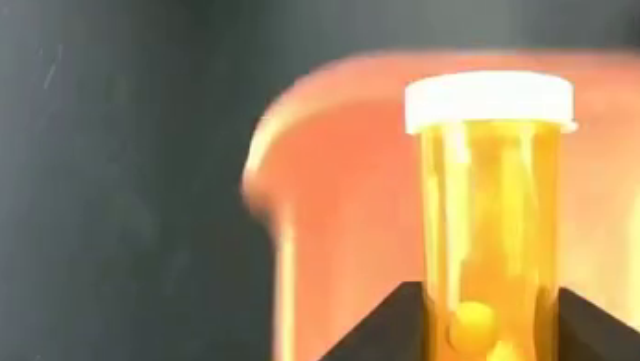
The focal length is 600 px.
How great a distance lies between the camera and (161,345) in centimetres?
24.6

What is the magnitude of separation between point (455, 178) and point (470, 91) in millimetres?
13

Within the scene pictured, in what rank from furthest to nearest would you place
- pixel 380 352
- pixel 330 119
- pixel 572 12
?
pixel 572 12, pixel 330 119, pixel 380 352

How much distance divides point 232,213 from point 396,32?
0.098 metres

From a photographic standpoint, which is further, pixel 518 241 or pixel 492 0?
pixel 492 0

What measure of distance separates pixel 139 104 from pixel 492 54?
0.143m

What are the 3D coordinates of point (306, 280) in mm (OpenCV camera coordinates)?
(-4, 32, 192)

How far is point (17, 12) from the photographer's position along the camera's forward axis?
0.872 ft

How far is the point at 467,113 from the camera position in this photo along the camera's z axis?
0.279ft

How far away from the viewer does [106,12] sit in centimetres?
26.1

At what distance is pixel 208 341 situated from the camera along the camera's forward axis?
244 mm

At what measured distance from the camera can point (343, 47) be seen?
0.246m

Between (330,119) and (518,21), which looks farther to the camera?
(518,21)

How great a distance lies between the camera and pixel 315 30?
24.8 cm

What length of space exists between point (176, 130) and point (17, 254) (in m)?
0.078

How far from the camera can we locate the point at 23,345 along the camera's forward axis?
25.4 cm

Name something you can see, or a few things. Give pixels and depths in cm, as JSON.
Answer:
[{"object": "orange bottle", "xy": [485, 284], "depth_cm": 8.5}]

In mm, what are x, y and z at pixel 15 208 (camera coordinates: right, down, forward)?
(-117, 11, 259)
